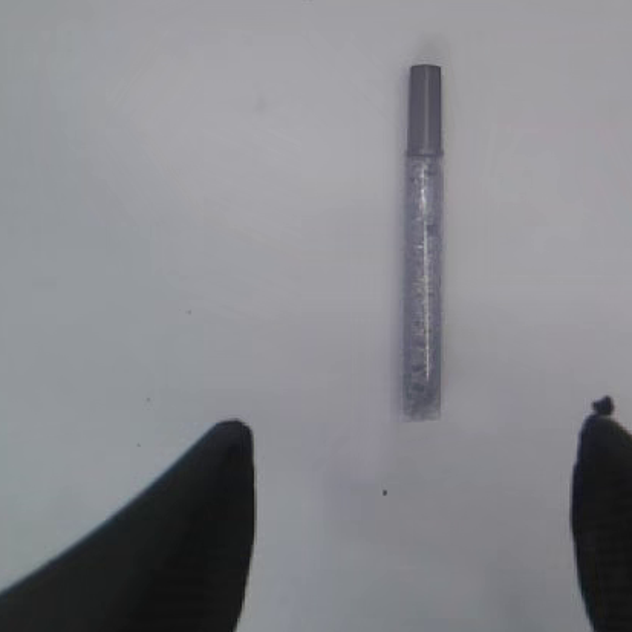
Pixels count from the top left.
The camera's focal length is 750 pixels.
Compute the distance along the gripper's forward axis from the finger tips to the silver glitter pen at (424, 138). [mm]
167 millimetres
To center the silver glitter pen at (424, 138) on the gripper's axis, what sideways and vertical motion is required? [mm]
right by 5 millimetres and up by 26 millimetres
